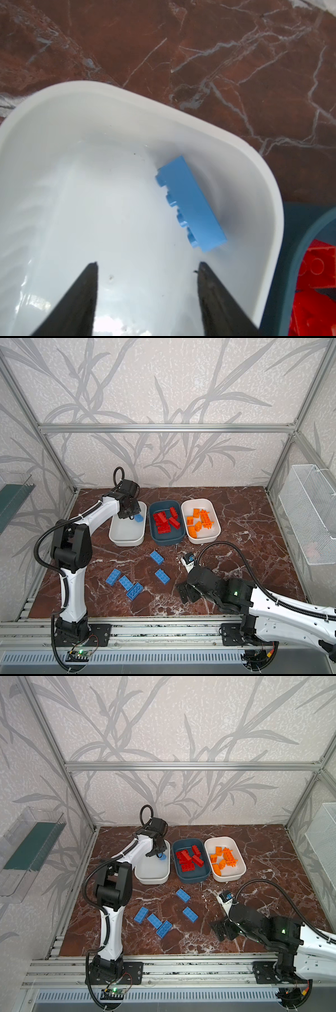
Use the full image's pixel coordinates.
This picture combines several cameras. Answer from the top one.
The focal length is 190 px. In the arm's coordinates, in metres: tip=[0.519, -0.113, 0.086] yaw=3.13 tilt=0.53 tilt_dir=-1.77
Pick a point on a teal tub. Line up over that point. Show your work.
Teal tub: pixel (315, 233)
Where the gripper would land: (136, 235)
Error right in the image: about 0.099 m
Error up in the image: about 0.015 m
Image right, in the arm's axes = (cos(yaw), sin(yaw)) = (cos(3.13), sin(3.13)) = (-1.000, 0.012)
Image up, in the arm's axes = (-sin(yaw), cos(yaw)) = (-0.012, -1.000)
Move = error right * image right + error up * image up = 0.099 * (-1.000, 0.012) + 0.015 * (-0.012, -1.000) = (-0.099, -0.014) m
Goal = tip + move = (0.519, -0.113) + (-0.099, -0.014) = (0.420, -0.127) m
Length of the move = sqrt((-0.099)^2 + (-0.014)^2) = 0.100 m
Lined up already (within 0.02 m)? 0.100 >= 0.02, so no
